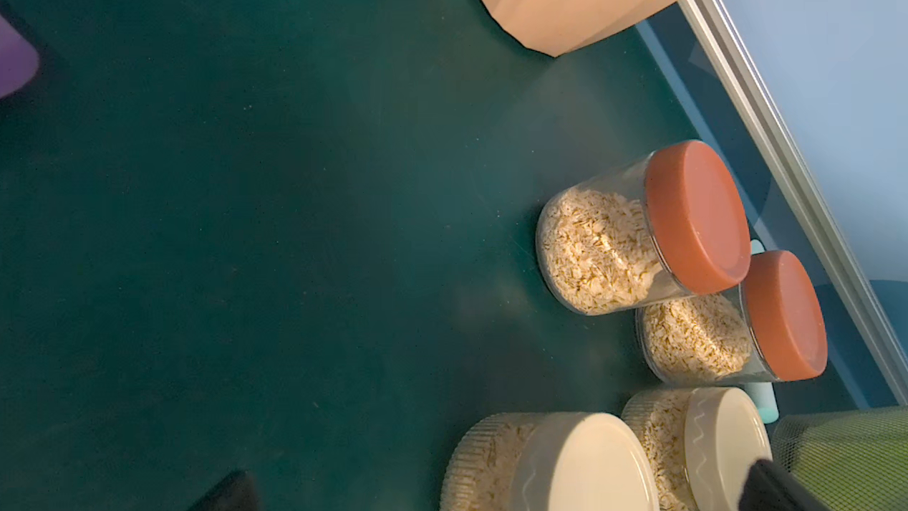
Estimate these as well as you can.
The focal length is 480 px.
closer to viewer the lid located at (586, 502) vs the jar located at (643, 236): lid
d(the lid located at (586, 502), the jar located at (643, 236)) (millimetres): 124
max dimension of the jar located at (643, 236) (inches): 4.7
